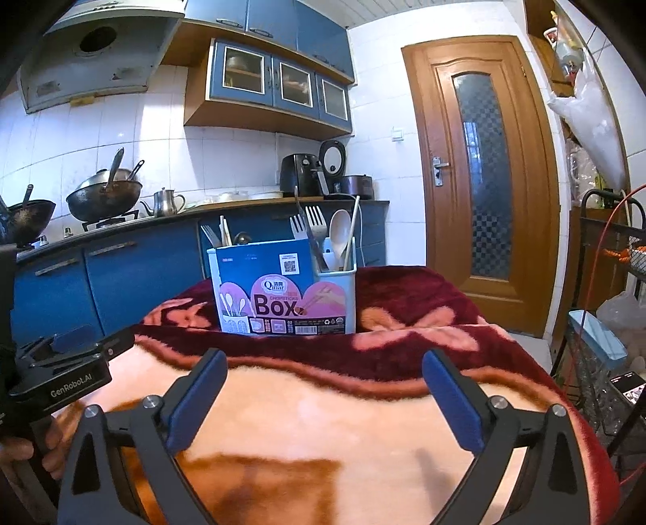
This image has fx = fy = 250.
Let me check the distance from the fuzzy blanket near (323, 411) to the spoon near (340, 234). (in cm) Tell me briefly.

Estimated: 22.2 centimetres.

Let me check the distance from the spot at pixel (427, 138) to the spot at pixel (255, 379). (in cm) Tell me briefly.

Estimated: 157.0 centimetres.

Let me check the distance from the spot at pixel (287, 94) to the spot at pixel (392, 193). (in cm) Tell me briefly.

Estimated: 91.6 centimetres.

Let me check the distance from the spot at pixel (226, 186) to the spot at pixel (362, 284). (in cm) Tell me briefly.

Estimated: 112.3 centimetres.

Which is closest to the camera between the spoon near (340, 234) and the fuzzy blanket near (323, 411)? Tell me briefly.

It looks like the fuzzy blanket is nearer.

What depth does the camera see the spot at pixel (427, 138) at? (in cm) Tell me briefly.

That's 124.0 centimetres.

What's the depth of the spot at pixel (287, 94) in this frame? (in cm) Tell me briefly.

I'd say 107.3 centimetres.

